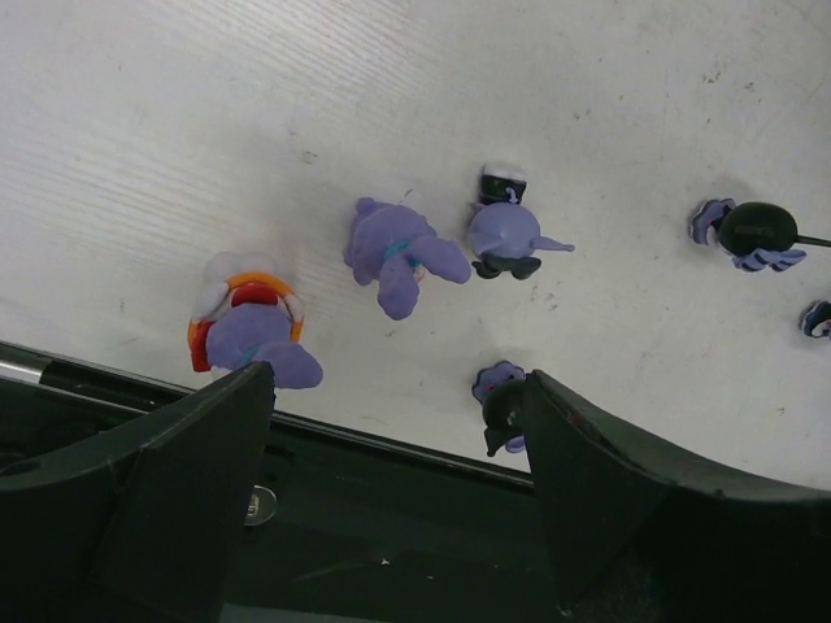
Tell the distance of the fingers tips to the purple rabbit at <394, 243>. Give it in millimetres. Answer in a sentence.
From the end effector fingertips to the purple rabbit at <394, 243> it is 80 mm.
